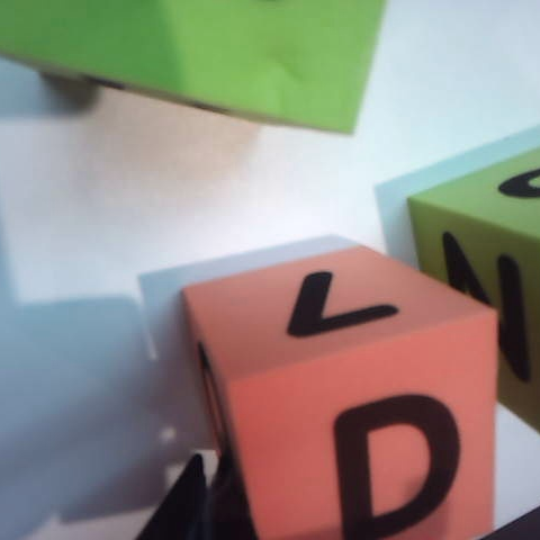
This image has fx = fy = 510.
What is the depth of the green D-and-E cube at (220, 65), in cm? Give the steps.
Physical size: about 4.9 cm
Edge pixels: (33, 65), (369, 65)
Apparent size = 369 - 33 = 336 px
Distance from the camera = focal length * physical size / apparent size = 510 * 4.9 / 336 = 7.4 cm
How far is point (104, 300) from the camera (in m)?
0.125
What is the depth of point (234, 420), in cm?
8.0
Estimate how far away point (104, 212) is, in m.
0.119
